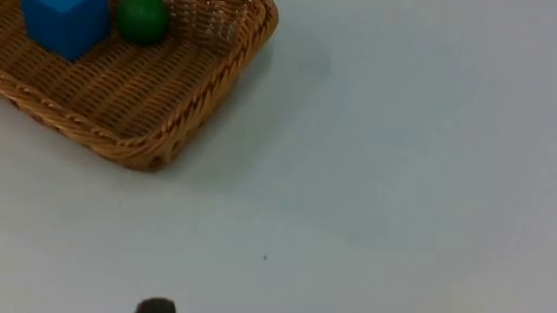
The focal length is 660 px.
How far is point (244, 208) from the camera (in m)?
0.48
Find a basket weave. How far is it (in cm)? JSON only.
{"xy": [131, 101], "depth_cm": 52.8}
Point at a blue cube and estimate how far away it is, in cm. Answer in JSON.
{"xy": [62, 1], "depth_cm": 52.3}
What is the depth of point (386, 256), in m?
0.45
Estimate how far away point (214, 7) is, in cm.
54.7
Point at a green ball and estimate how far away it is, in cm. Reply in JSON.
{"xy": [143, 10], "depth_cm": 54.4}
